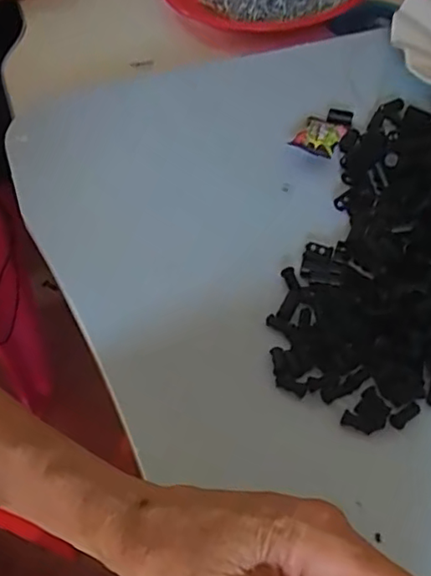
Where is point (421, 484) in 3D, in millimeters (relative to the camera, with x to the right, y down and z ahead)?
(98, 94, 292)

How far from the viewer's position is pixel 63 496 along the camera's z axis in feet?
0.833

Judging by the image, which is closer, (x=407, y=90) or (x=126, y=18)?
(x=407, y=90)

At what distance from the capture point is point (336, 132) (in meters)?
0.448

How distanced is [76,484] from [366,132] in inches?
13.02

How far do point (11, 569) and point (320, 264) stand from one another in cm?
27.1

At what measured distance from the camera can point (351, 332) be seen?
1.118 ft

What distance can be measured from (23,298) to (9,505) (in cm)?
68.3

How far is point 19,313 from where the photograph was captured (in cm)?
93.5

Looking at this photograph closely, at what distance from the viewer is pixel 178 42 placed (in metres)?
0.786

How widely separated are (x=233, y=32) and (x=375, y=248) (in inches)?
15.88

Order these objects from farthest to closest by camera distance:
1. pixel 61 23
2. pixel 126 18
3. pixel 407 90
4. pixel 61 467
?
1. pixel 61 23
2. pixel 126 18
3. pixel 407 90
4. pixel 61 467

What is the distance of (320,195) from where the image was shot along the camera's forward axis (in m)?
0.427

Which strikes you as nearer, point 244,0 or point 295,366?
point 295,366

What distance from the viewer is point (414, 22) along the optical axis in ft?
1.796

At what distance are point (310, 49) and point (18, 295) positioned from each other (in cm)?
58.2

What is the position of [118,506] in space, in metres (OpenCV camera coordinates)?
(-0.038, 0.085, 0.230)

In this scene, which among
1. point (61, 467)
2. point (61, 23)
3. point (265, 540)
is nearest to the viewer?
point (265, 540)

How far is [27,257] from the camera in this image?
2.962 ft

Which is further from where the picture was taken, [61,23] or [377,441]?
[61,23]

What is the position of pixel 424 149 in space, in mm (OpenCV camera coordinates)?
(135, -88, 416)

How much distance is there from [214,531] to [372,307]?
17.6 centimetres

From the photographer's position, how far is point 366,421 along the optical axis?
0.307 m
